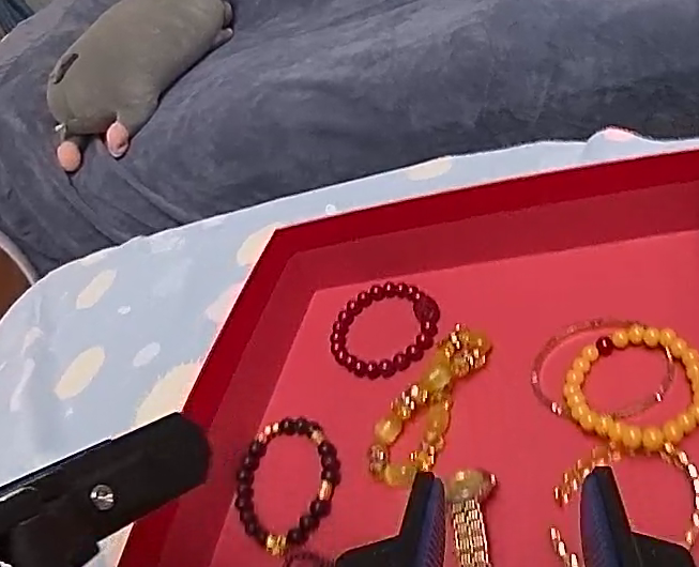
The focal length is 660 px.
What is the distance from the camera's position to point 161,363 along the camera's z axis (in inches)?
17.14

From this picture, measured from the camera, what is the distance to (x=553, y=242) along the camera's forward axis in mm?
326

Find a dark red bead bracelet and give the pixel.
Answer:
(386, 331)

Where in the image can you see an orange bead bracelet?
[638, 382]

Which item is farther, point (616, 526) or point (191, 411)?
point (191, 411)

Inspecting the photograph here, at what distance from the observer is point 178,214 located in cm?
107.0

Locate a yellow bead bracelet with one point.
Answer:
(429, 409)

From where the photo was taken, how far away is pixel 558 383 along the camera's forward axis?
0.269 metres

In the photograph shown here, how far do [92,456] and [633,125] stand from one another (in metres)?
0.775

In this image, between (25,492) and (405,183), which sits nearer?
(25,492)

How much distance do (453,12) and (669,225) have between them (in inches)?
26.27

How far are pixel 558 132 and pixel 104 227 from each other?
2.605 ft

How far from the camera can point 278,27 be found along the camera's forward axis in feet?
3.930

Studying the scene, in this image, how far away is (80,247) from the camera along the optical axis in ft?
3.925

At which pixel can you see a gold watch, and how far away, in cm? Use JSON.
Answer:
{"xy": [470, 533], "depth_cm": 22.6}

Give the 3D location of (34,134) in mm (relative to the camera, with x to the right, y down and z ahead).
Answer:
(-621, -288, 1162)

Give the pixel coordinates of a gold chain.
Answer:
(629, 504)

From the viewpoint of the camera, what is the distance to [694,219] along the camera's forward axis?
291 mm

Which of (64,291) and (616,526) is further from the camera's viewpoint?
(64,291)

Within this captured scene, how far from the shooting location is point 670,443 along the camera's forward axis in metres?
0.212

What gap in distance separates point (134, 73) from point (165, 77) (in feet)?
0.215

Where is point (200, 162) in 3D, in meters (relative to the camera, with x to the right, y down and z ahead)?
(-0.240, -0.190, 1.024)
